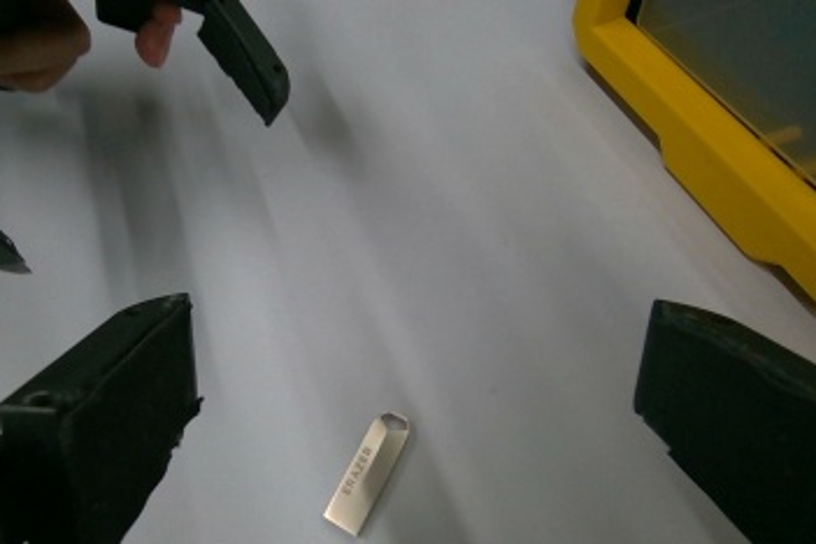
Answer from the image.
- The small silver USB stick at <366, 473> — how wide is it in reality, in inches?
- 0.5 in.
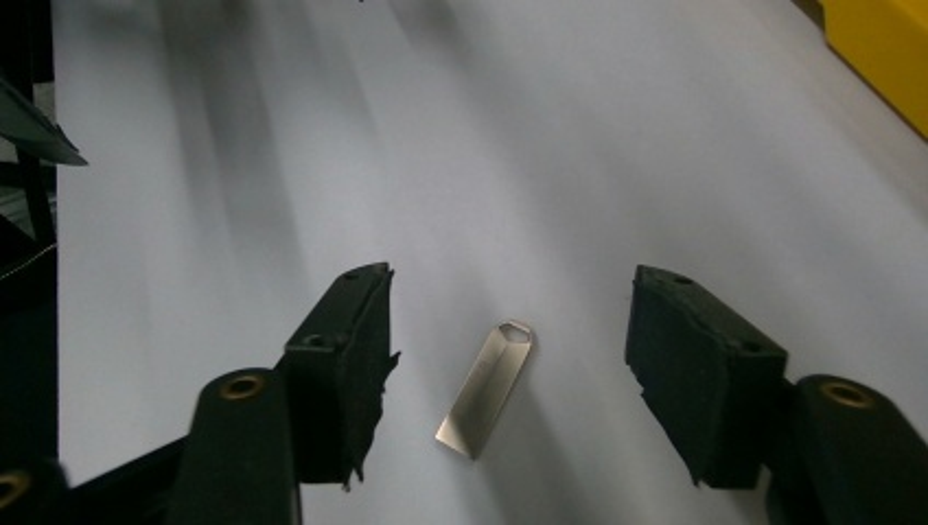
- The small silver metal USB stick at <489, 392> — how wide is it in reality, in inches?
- 0.5 in.
